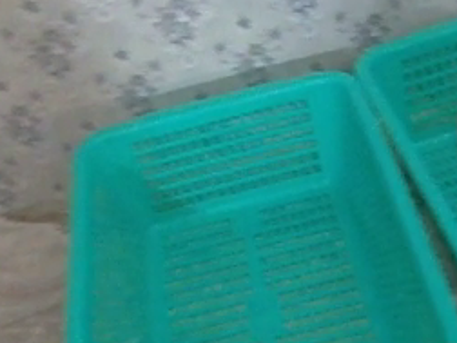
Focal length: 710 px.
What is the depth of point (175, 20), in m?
0.638
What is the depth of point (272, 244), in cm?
66.5
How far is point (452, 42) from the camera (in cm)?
66.0
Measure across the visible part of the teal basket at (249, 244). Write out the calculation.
Real size ~ 26.1 cm
Edge pixels: (68, 327), (425, 236)
Size in the image = sqrt((425 - 68)**2 + (327 - 236)**2) = 368 px
